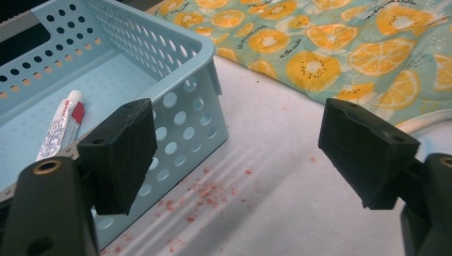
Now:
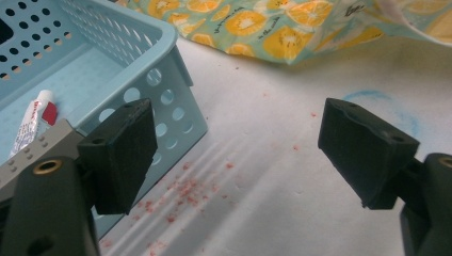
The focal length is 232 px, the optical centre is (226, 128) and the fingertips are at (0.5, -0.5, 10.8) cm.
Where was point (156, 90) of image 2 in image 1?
[189, 96]
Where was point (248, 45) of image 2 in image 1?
[270, 63]
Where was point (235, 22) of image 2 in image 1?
[257, 40]
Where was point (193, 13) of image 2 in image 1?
[217, 27]
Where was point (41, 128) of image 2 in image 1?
[70, 125]
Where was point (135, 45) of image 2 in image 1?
[168, 54]
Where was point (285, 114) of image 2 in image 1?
[303, 127]
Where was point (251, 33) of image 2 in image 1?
[273, 52]
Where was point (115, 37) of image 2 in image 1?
[148, 46]
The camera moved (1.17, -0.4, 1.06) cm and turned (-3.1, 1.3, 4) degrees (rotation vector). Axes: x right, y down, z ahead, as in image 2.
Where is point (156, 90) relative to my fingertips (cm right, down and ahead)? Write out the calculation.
Same point in image 1: (189, 96)
Lens distortion: small
Corrected for the turn = (189, 96) rotated by (3.1, -1.3, -4) degrees = (181, 86)
Parallax in x = 181 − 156 = 25 px
Pixels from centre = 181 − 226 = -45 px
Depth = (focal length × move right − pixels from centre × move ahead) / parallax = (232 × 1.17 − (-45) × 1.06) / 25 = (271.44 − (-47.7)) / 25 = 319.14 / 25 = 12.8 cm
Right of the camera = (x − centre x) × depth / focal length = (156 − 226) × 12.8 / 232 = -3.9 cm
Down from the camera = (y − centre y) × depth / focal length = (90 − 128) × 12.8 / 232 = -2.1 cm
Offset = (right, down, depth) − fingertips = (-3.9, -2.1, 12.8) − (0.5, -0.5, 10.8) = (-4.4, -1.6, 2.0) cm
Between the fingers? no
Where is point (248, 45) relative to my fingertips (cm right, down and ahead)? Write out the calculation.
Same point in image 1: (270, 63)
Lens distortion: small
Corrected for the turn = (270, 63) rotated by (3.1, -1.3, -4) degrees = (260, 47)
Parallax in x = 260 − 248 = 12 px
Pixels from centre = 260 − 226 = 34 px
Depth = (focal length × move right − pixels from centre × move ahead) / parallax = (232 × 1.17 − 34 × 1.06) / 12 = (271.44 − 36.04) / 12 = 235.4 / 12 = 19.6 cm
Right of the camera = (x − centre x) × depth / focal length = (248 − 226) × 19.6 / 232 = 1.9 cm
Down from the camera = (y − centre y) × depth / focal length = (45 − 128) × 19.6 / 232 = -7.0 cm
Offset = (right, down, depth) − fingertips = (1.9, -7.0, 19.6) − (0.5, -0.5, 10.8) = (1.4, -6.5, 8.8) cm
Between the fingers? no
